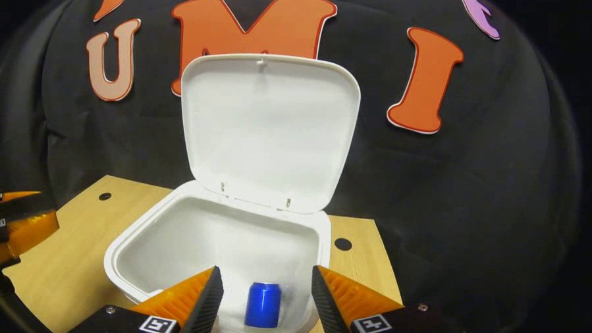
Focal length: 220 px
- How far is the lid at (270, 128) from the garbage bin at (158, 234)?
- 0.186m
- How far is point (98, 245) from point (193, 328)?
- 0.558m
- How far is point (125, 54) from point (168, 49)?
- 0.152m
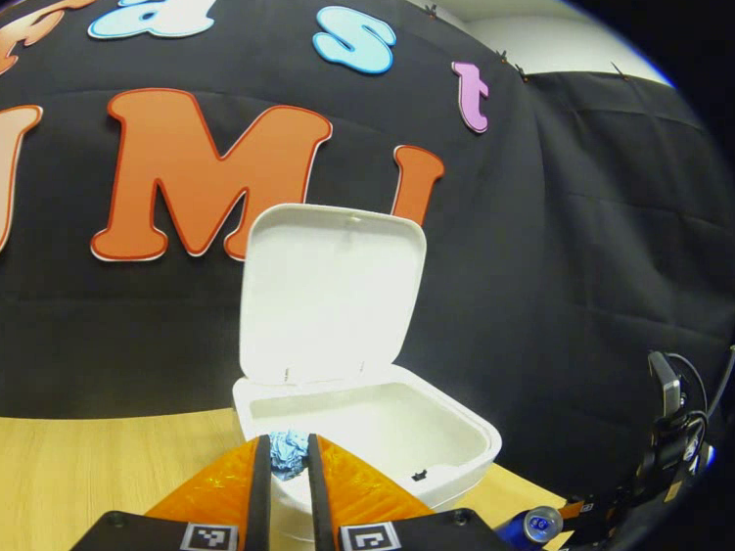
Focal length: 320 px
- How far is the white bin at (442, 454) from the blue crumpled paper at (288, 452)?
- 0.243m
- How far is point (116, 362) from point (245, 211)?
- 0.382m
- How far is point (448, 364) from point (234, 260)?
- 0.577m
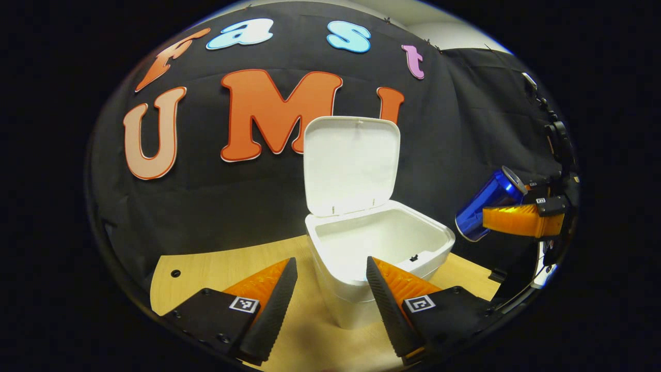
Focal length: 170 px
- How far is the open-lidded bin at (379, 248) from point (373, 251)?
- 0.020m
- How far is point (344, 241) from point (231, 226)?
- 0.409m
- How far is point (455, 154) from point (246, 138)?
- 0.760m
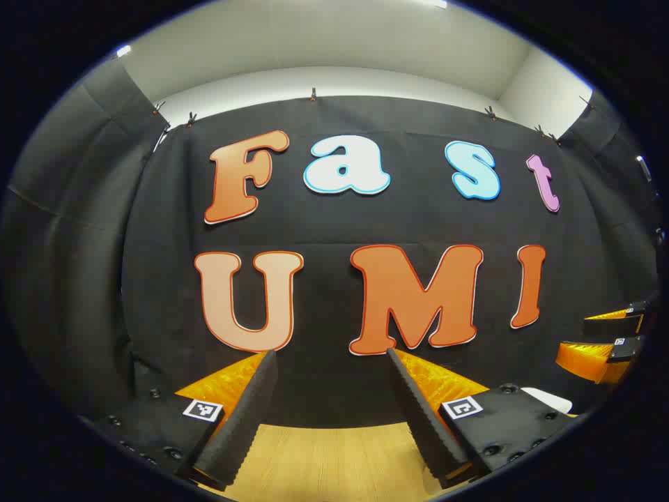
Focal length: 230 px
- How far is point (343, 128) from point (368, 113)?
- 0.126m
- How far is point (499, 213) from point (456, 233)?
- 0.180m
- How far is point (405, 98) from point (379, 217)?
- 0.588m
